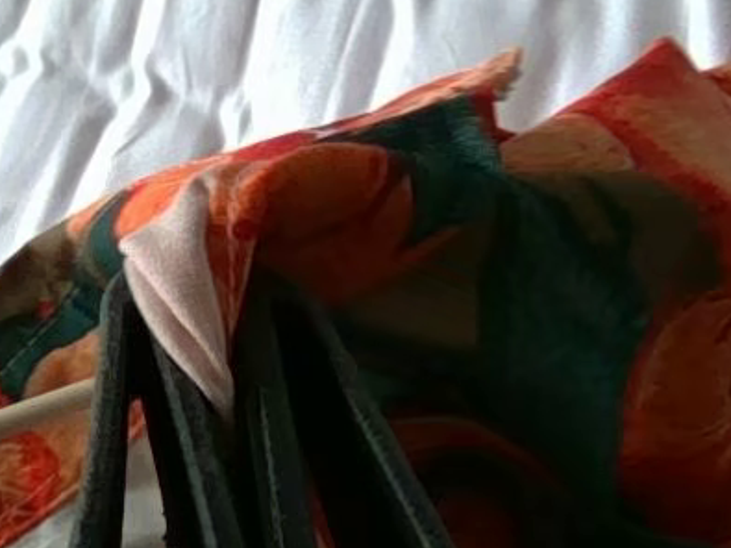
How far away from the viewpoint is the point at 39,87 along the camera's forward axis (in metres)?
0.512

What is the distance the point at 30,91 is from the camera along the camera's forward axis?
1.685ft

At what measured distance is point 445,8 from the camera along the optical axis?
0.426m

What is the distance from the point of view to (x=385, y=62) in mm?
434

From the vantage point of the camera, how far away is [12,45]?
524mm
